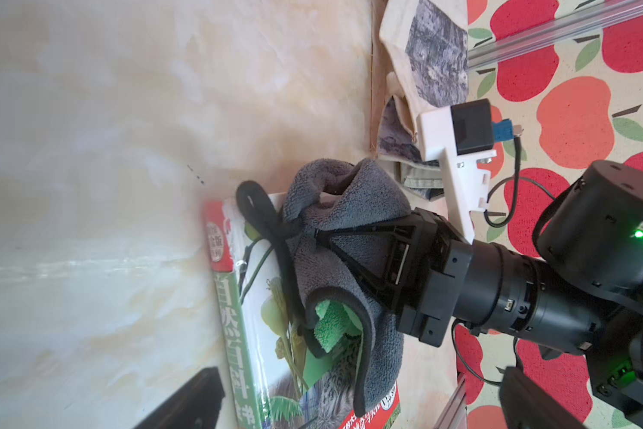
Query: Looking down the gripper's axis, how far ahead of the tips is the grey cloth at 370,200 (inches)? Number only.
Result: 4.1
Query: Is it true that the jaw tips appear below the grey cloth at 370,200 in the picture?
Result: Yep
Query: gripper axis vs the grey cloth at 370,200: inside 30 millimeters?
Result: Yep
